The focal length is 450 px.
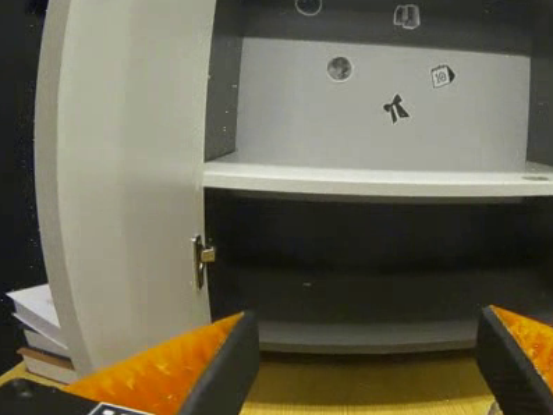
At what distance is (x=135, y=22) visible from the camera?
0.229 m

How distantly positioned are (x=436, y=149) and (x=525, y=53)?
0.792 feet

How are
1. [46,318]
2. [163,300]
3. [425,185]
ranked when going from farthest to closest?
[46,318]
[425,185]
[163,300]

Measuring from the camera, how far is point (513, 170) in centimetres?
66.5

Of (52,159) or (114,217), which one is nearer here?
(52,159)

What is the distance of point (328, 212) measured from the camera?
69.6cm

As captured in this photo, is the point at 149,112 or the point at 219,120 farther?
the point at 219,120

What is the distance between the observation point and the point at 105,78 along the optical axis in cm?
20.8

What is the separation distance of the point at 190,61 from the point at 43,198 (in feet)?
0.691

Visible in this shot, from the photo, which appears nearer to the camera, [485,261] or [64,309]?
[64,309]

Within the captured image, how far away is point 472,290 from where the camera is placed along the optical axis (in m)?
0.584

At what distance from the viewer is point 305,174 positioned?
44.8 centimetres

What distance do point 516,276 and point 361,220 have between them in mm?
267

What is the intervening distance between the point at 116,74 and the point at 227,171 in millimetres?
227

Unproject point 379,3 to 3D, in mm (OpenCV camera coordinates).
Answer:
(151, -354, 602)

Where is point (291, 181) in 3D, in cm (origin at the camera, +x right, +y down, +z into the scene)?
(1.4, -2.7, 41.7)

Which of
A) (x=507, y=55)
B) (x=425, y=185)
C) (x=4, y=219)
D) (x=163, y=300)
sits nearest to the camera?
(x=163, y=300)

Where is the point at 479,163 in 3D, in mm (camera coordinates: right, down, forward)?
(330, -74, 669)

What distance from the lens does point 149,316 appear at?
11.49 inches

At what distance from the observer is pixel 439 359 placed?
605 millimetres

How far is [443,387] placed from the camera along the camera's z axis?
1.752 feet

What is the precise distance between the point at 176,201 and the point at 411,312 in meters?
0.341

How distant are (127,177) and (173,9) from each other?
14.1 centimetres
